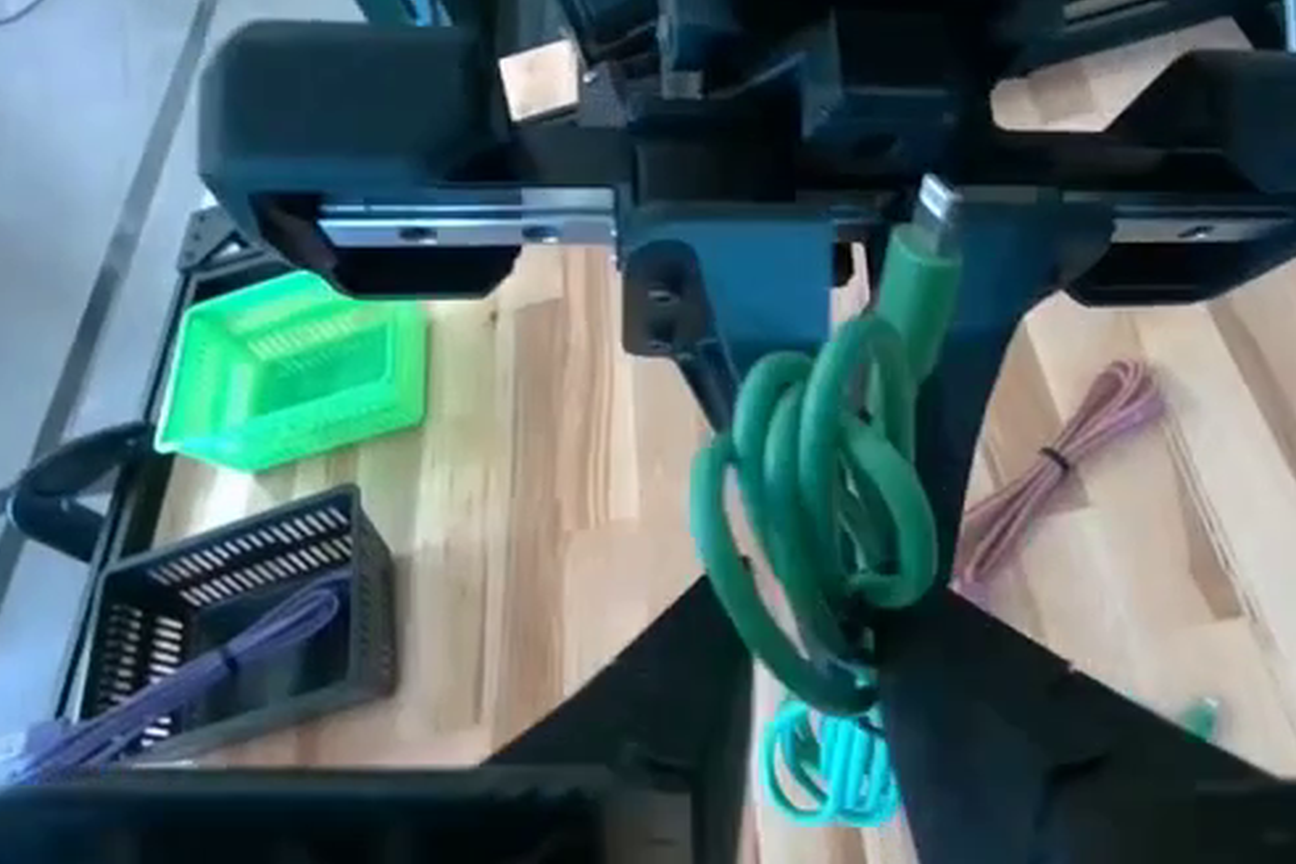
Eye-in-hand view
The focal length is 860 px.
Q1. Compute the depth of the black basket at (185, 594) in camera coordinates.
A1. 47.7 cm

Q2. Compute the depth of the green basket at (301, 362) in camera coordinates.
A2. 57.3 cm

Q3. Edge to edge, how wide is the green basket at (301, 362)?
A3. 15.9 cm

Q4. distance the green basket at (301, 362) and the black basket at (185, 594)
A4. 17.2 cm

